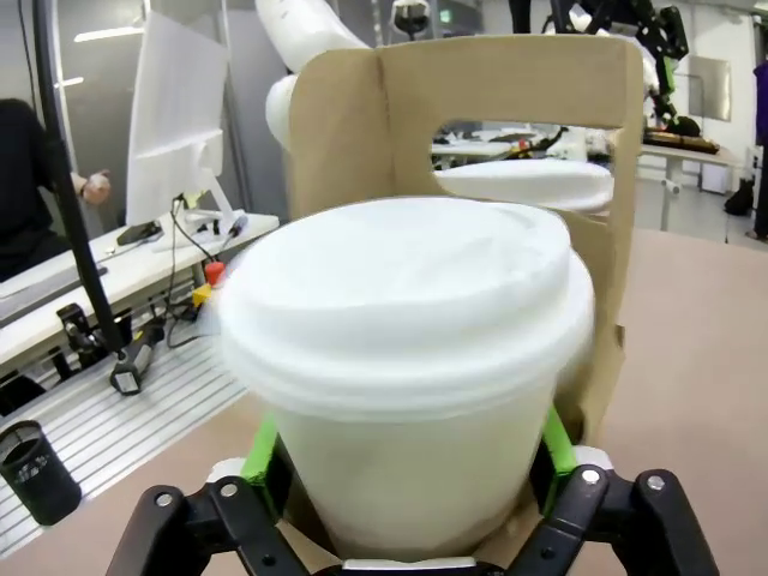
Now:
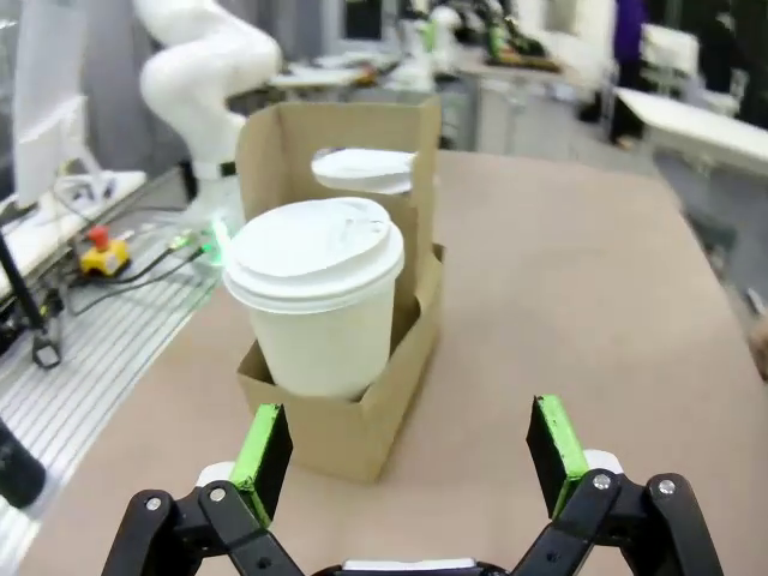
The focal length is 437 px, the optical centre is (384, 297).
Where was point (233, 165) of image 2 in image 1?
hidden
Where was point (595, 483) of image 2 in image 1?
on the gripper
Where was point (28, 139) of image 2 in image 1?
[145, 156]
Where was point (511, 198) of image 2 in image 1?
[683, 276]
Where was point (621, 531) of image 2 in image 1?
on the gripper
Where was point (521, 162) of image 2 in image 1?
[690, 237]
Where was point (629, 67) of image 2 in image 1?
out of view
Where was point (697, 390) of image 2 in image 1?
out of view
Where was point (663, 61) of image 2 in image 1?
out of view
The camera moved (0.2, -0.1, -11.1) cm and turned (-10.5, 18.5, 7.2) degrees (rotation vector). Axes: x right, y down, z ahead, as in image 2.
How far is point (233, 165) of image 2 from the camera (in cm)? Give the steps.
Same point in image 1: hidden, so can't triangulate
Estimated depth ≈ 67.1 cm
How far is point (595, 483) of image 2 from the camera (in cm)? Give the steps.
Same point in image 1: it moves with the camera, so can't triangulate
Estimated depth ≈ 8.7 cm
